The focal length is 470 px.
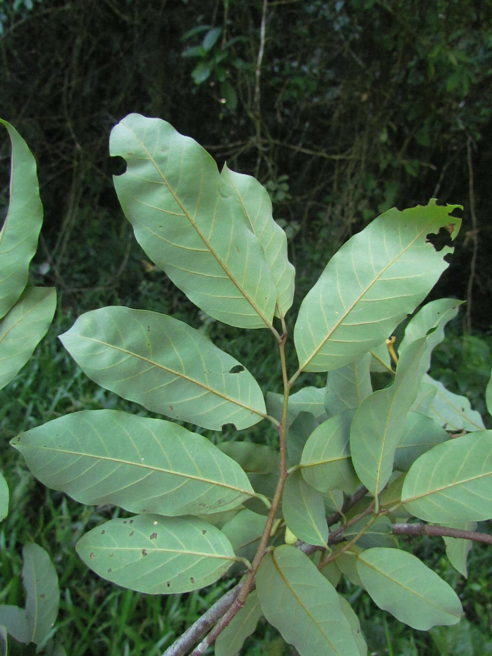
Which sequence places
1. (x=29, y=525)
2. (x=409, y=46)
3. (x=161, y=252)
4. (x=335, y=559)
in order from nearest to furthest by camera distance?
1. (x=161, y=252)
2. (x=335, y=559)
3. (x=29, y=525)
4. (x=409, y=46)

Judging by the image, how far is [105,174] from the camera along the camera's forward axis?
296 centimetres

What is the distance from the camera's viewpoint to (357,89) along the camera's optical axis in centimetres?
239

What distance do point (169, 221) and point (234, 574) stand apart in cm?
34

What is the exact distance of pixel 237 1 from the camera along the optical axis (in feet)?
6.95

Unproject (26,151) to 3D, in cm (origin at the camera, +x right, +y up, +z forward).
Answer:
(-15, 12, 32)

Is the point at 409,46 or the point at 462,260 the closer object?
the point at 409,46

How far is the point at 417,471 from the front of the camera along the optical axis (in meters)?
0.32

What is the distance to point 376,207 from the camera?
2621mm

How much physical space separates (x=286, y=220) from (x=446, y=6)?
1252 mm

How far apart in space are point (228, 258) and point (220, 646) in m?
0.32

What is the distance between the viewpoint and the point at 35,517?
151cm

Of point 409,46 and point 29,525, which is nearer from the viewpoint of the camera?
point 29,525

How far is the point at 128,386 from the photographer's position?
307 mm

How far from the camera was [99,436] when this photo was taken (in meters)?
0.30

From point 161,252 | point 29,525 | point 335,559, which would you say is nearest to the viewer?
point 161,252

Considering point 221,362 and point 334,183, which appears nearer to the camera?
point 221,362

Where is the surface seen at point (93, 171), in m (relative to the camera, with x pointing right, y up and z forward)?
(-0.93, 0.95, 2.84)

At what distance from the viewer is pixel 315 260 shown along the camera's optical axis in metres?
2.46

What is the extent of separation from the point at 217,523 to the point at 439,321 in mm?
304

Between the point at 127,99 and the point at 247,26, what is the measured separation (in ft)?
3.00

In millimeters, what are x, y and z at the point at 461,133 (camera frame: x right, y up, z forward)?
(1227, 1108, 2652)

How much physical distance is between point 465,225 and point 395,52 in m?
1.10
